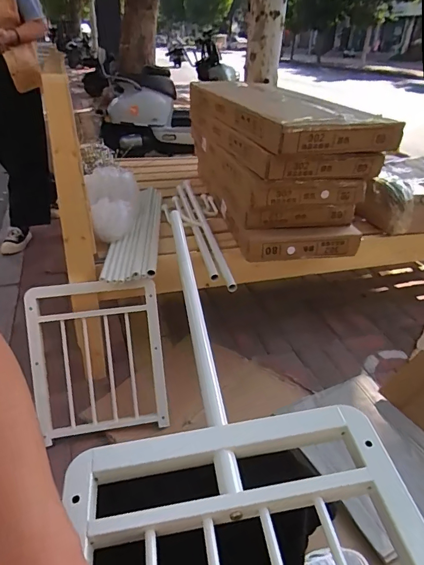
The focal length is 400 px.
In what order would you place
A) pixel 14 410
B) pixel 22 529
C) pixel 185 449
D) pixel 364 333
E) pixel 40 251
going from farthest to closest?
pixel 40 251
pixel 364 333
pixel 185 449
pixel 14 410
pixel 22 529

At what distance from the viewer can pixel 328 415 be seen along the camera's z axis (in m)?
0.473

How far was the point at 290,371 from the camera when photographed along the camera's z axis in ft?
4.757

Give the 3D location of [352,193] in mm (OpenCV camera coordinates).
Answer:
(431, -273, 1222)

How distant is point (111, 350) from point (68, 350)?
137 millimetres

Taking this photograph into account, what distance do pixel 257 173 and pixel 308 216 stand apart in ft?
0.760

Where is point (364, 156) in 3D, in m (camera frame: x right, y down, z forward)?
(0.440, -0.364, 1.147)

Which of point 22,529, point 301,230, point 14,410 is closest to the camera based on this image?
point 22,529

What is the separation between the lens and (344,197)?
4.023ft

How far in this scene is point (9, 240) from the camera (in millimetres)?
2095

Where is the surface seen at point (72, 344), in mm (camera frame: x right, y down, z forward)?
(-418, 186, 1195)

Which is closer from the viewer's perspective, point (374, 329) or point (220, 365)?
point (220, 365)

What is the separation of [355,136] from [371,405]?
766 mm

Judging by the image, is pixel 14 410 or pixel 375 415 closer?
pixel 14 410

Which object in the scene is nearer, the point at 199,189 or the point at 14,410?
the point at 14,410

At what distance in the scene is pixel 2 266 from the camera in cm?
201.0

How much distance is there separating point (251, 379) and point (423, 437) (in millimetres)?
532

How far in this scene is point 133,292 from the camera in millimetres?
1191

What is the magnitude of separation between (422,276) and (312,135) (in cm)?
144.5

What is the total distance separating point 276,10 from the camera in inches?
85.71

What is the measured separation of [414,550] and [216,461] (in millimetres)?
204

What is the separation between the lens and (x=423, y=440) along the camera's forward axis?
1083mm

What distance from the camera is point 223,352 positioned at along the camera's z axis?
1.459 meters
